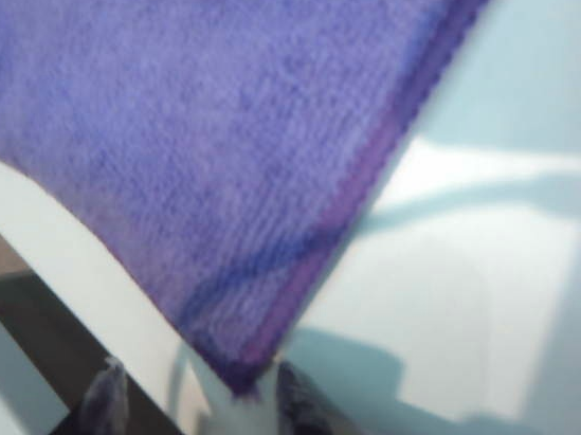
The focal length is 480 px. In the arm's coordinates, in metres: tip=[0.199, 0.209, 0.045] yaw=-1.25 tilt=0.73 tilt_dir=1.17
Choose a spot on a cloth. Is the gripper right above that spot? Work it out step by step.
Cloth: pixel (211, 88)
Spot straight below the gripper: (240, 343)
Gap right in the image ~ -0.007 m
Gap up in the image ~ 0.056 m
Image right, in the arm's axes = (cos(yaw), sin(yaw)) = (cos(-1.25), sin(-1.25)) = (0.315, -0.949)
Image up, in the arm's axes = (-sin(yaw), cos(yaw)) = (0.949, 0.315)
Move = gap right * image right + gap up * image up = -0.007 * (0.315, -0.949) + 0.056 * (0.949, 0.315) = (0.051, 0.024) m
New position = tip + move = (0.199, 0.209) + (0.051, 0.024) = (0.250, 0.233) m
Length of the move = sqrt(0.051**2 + 0.024**2) = 0.056 m
Lined up (within 0.02 m)? 0.056 >= 0.02, so no
